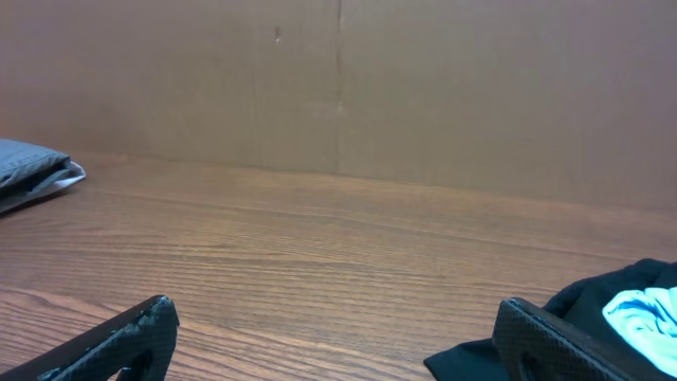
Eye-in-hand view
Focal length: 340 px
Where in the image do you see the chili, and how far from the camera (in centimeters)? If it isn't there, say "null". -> null
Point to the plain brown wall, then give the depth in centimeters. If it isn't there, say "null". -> column 339, row 86, 57.1 centimeters
